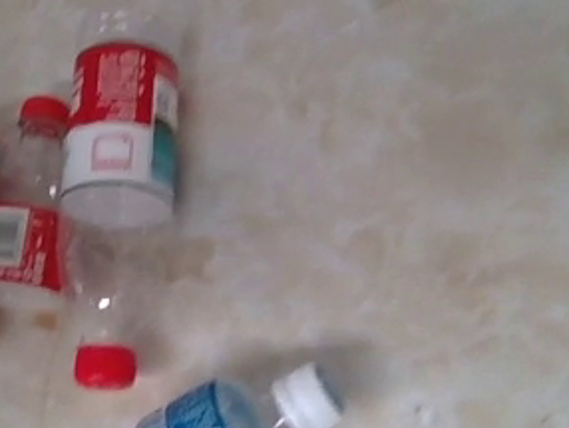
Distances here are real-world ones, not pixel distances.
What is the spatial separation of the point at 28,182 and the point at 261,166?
13.7 cm

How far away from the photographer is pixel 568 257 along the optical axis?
36.9cm

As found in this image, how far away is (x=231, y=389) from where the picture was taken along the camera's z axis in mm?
355

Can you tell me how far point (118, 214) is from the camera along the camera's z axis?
0.438 metres

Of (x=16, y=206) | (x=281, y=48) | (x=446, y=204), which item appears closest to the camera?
(x=446, y=204)

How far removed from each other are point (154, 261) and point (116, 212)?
3.8 centimetres

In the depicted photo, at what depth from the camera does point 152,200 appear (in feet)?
1.389

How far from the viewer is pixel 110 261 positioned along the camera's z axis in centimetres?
46.3

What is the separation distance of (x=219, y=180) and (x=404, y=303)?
5.26 inches

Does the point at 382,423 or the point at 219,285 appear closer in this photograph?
the point at 382,423

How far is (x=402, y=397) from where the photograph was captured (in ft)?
1.223

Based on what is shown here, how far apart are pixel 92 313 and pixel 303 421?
16.9cm

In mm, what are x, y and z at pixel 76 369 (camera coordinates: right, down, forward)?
(-105, 79, 392)

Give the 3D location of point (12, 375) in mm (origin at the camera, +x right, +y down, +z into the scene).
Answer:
(-162, 96, 460)

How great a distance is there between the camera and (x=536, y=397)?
0.352m

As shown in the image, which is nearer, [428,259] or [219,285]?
[428,259]

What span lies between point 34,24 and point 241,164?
0.738 ft

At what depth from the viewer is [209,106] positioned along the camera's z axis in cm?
47.9

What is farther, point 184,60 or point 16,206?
point 184,60

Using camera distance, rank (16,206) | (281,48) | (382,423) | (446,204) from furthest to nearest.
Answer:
(281,48) → (16,206) → (446,204) → (382,423)

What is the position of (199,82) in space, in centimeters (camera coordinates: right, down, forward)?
(-5.3, -8.2, 48.9)

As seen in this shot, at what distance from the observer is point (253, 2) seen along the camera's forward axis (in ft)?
1.626

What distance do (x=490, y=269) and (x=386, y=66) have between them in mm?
132
